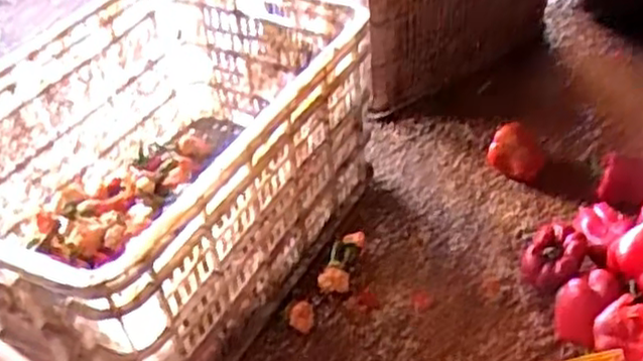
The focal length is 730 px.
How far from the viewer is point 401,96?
133.0 centimetres

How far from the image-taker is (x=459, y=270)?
3.184ft

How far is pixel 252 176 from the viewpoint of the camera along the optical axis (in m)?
0.807

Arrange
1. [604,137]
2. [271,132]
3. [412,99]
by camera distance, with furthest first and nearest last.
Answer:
[412,99], [604,137], [271,132]

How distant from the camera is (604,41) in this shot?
4.428 ft

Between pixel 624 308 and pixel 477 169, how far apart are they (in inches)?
15.09

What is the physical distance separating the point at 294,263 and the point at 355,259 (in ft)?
0.263

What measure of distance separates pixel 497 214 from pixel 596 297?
0.247 meters

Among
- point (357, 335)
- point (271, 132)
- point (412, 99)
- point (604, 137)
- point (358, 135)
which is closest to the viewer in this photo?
point (271, 132)

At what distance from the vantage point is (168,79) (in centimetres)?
119.6

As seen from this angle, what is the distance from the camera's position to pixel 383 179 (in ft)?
3.642

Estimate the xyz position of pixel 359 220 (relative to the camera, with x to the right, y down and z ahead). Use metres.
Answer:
(0.057, 0.058, 1.067)

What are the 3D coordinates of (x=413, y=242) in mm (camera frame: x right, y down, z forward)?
(133, 89, 1031)

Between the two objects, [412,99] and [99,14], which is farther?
[412,99]

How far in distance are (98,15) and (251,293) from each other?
0.442 m

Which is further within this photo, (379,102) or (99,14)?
(379,102)

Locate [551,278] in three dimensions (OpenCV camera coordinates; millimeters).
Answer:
(290, 124, 889)

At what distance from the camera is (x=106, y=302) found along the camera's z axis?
0.672 meters

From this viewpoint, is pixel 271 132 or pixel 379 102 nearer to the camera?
pixel 271 132

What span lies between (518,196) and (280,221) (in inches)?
15.01

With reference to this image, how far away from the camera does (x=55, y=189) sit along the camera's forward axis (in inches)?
39.64

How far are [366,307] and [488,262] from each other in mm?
185

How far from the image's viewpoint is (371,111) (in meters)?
1.209
